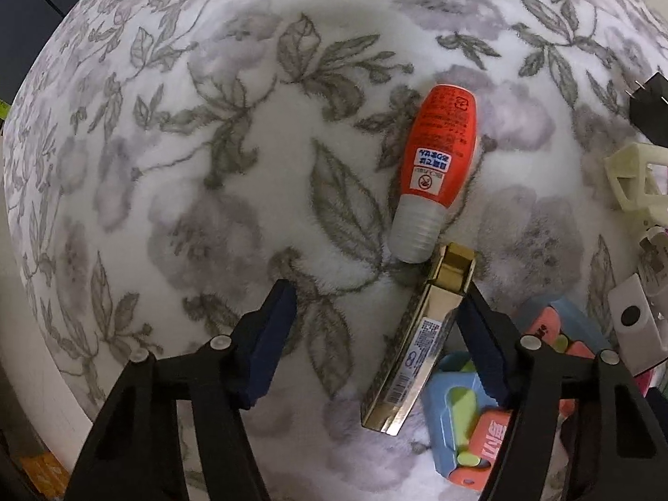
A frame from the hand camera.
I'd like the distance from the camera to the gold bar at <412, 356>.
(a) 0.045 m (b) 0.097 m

b

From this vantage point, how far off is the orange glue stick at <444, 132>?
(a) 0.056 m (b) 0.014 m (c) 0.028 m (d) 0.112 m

d

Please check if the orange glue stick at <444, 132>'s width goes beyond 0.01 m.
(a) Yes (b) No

a

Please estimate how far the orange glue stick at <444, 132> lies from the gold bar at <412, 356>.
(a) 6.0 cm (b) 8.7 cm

b

